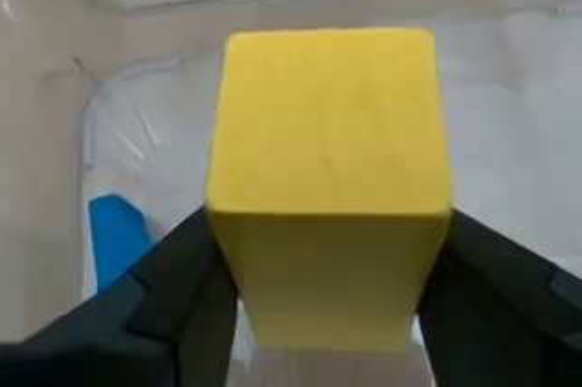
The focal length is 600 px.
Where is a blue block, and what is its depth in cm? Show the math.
Position in the image: (118, 243)
Edge pixels: (92, 245), (148, 236)
Size in pixels = √((148 - 92)² + (245 - 236)²) = 57 px
True size ≈ 1.7 cm
Distance = focal length · true size / size in pixels = 600 · 1.7 / 57 = 17.9 cm
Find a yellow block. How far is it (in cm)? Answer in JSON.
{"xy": [327, 184], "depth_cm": 7.6}
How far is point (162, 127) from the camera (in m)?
0.23
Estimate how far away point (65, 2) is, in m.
0.25
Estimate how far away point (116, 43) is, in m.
0.24
